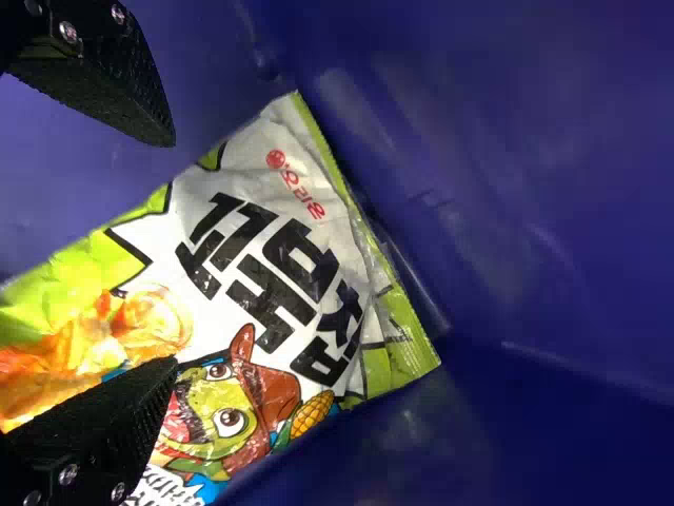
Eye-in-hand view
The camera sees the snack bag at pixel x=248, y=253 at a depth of one hundred ninety-three millimetres.
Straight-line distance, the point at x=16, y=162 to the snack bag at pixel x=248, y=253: one hundred forty-six millimetres.
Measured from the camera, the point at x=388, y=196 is two hundred twenty-three millimetres away.
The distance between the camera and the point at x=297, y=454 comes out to two hundred twenty-seven millimetres.
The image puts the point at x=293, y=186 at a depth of two hundred fourteen millimetres.
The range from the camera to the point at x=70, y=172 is two hundred twenty-nine millimetres.
